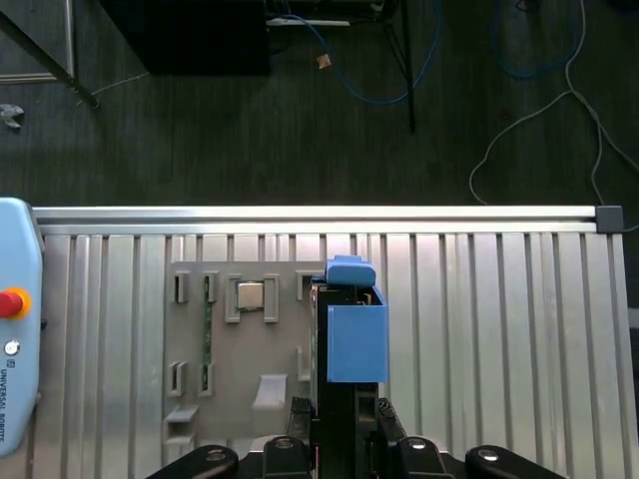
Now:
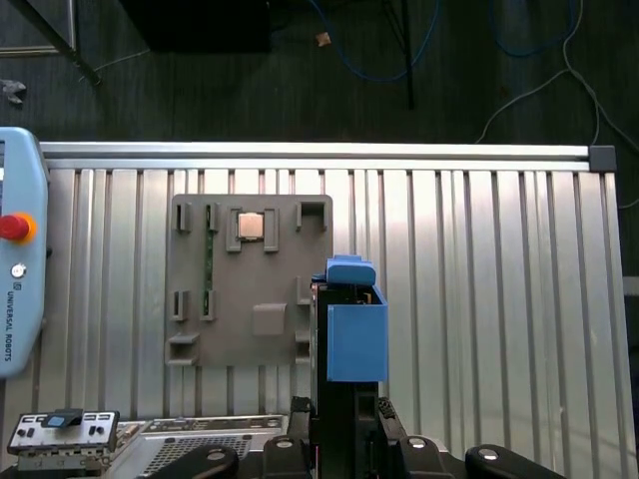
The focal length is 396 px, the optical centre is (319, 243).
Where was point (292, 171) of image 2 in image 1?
[292, 235]
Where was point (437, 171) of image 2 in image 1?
[441, 234]
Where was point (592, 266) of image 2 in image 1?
[599, 331]
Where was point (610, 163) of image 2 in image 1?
[617, 223]
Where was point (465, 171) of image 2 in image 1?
[470, 233]
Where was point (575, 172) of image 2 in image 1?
[582, 233]
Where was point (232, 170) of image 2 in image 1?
[231, 235]
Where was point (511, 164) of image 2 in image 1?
[517, 225]
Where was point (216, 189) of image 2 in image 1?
[214, 255]
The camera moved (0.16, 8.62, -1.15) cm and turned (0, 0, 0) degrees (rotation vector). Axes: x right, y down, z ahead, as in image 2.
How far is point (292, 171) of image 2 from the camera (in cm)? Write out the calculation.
Match in image 1: (292, 235)
Lens distortion: small
Without the rotation = (292, 235) rotated by (0, 0, 0) degrees = (292, 235)
Disparity in y = 235 - 171 = 64 px
Pixels from centre = 235 - 243 = -8 px
Depth = (focal length * move down - pixels from centre * move ahead) / disparity = (396 * 8.62 - (-8) * (-1.15)) / 64 = (3413.52 - 9.2) / 64 = 3404.32 / 64 = 53.2 cm
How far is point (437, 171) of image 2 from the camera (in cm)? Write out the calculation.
Match in image 1: (441, 234)
Lens distortion: small
Without the rotation = (441, 234) rotated by (0, 0, 0) degrees = (441, 234)
Disparity in y = 234 - 171 = 63 px
Pixels from centre = 234 - 243 = -9 px
Depth = (focal length * move down - pixels from centre * move ahead) / disparity = (396 * 8.62 - (-9) * (-1.15)) / 63 = (3413.52 - 10.35) / 63 = 3403.17 / 63 = 54.0 cm
